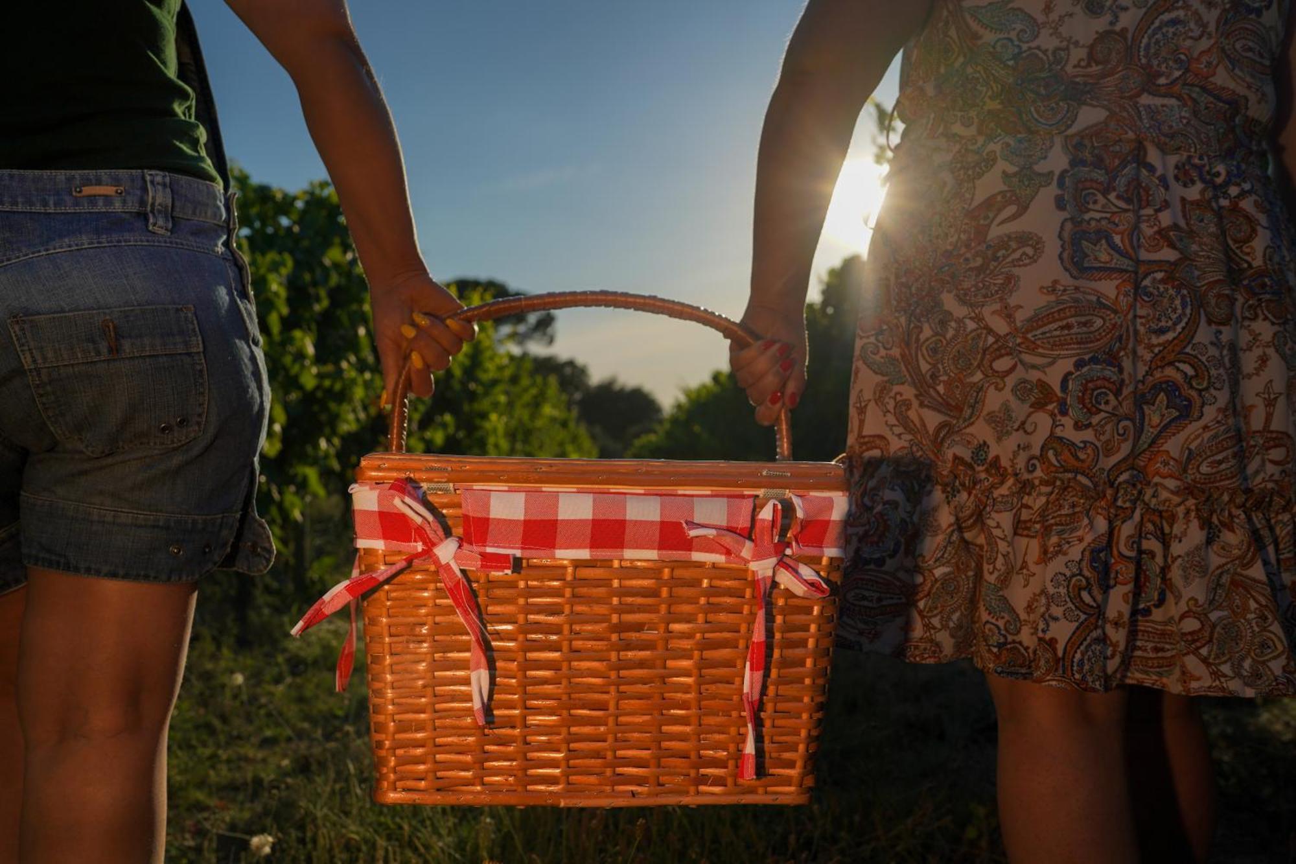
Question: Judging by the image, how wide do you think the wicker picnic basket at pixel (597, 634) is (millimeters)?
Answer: 426 mm

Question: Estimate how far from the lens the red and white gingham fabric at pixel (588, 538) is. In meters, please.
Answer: 1.226 m

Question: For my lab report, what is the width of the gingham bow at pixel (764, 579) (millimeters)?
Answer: 121 mm

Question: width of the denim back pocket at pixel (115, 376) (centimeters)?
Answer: 13.3 cm

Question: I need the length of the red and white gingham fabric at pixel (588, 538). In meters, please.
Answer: 0.391 m

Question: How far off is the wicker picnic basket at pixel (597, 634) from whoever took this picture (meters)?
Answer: 1.252 m

